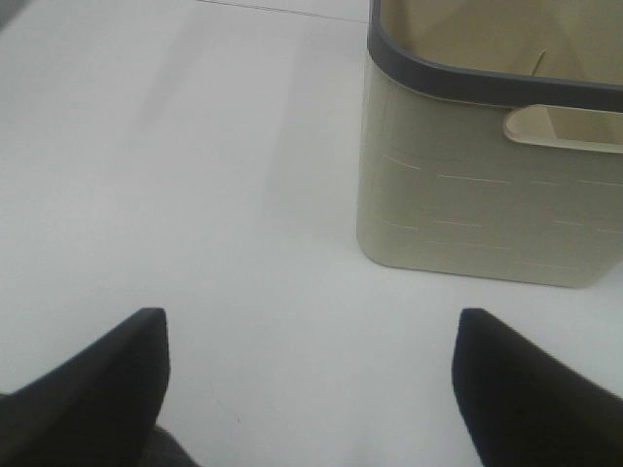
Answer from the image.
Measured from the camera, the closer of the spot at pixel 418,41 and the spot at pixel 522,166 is the spot at pixel 522,166.
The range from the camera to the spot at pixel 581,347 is 39.0 cm.
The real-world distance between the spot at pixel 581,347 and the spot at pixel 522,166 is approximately 18.2 cm.
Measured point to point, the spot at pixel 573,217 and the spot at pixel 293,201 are 24.1 cm apart.
